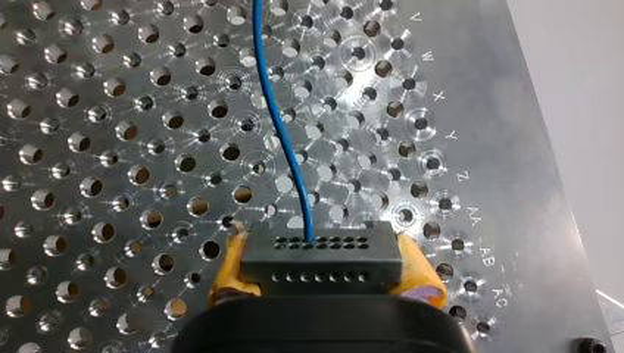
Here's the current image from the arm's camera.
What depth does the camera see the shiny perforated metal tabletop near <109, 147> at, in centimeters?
It's about 19.2 centimeters away.
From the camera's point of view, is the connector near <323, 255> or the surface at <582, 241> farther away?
I think the surface at <582, 241>.
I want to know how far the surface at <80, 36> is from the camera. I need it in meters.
It's about 0.194 meters away.
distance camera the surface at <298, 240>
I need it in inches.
Close to 4.6 inches.
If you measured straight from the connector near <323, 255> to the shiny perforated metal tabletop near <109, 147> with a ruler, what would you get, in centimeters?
It's about 12.7 centimeters.
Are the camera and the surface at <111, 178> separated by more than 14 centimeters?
Yep.
